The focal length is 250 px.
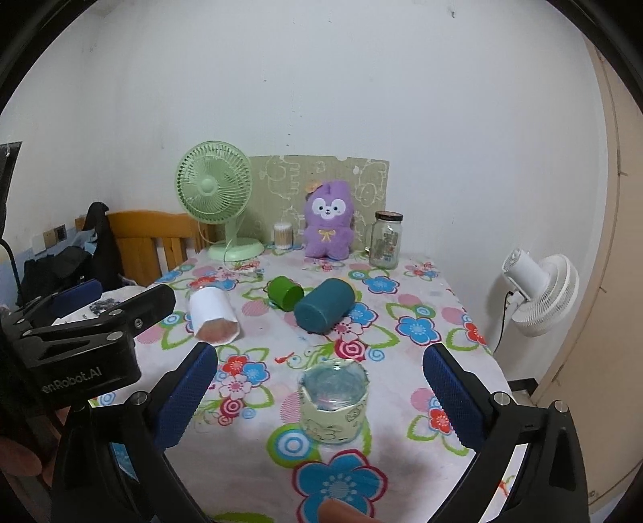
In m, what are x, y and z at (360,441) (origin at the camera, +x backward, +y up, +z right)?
(-0.209, -0.171, 0.042)

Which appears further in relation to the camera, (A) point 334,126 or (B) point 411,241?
(B) point 411,241

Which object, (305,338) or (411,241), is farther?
(411,241)

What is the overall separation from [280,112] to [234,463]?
2.679 ft

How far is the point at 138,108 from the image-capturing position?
0.632 meters

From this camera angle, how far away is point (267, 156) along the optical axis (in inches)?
27.39

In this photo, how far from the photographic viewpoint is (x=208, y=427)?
8.33 inches

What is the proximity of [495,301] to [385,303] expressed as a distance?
0.622 metres

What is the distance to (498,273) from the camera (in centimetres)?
72.9

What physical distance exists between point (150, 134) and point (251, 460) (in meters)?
1.057

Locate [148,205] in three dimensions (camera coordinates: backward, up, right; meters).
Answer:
(-0.796, 0.277, -0.691)

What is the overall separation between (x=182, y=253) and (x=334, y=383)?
33.09 inches

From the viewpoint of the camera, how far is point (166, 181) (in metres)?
0.751

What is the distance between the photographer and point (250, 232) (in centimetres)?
79.8

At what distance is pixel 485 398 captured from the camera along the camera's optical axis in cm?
6.3

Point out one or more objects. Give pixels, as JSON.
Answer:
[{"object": "upright glass cup", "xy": [332, 401]}]

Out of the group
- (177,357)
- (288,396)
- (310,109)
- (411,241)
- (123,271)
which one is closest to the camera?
(288,396)

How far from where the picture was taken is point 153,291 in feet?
0.379
